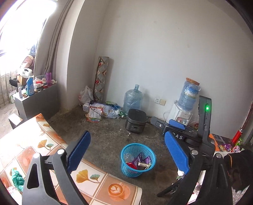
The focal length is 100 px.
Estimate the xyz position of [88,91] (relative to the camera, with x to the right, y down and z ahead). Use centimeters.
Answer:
(-56.4, -16.1, 135.4)

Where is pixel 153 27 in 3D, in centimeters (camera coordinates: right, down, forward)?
(40.0, -111.7, 108.4)

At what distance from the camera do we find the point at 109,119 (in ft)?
4.11

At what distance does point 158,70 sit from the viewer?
1.30 metres

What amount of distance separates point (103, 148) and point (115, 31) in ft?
5.20

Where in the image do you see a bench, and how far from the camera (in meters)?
(47, 146), 0.230 meters

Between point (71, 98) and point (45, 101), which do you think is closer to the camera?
point (45, 101)

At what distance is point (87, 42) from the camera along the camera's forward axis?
110.5 cm

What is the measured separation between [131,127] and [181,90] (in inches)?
36.39

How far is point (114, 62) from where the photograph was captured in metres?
1.40

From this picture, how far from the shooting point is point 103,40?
1.31 m

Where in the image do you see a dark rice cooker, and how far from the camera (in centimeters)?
(136, 123), 102.9 centimeters

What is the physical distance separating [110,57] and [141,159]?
140.9 cm

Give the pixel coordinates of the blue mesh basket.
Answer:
(126, 169)

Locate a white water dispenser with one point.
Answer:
(180,115)

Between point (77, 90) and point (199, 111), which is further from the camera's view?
point (77, 90)

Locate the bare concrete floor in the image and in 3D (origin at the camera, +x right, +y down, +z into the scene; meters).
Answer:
(111, 135), at (-0.168, 0.357, 0.994)

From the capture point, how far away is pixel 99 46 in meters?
1.36

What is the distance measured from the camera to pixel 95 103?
1377 mm

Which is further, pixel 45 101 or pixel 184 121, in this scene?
pixel 184 121

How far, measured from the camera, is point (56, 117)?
1.01 m

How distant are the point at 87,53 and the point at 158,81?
1123 millimetres

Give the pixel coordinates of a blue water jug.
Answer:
(133, 99)
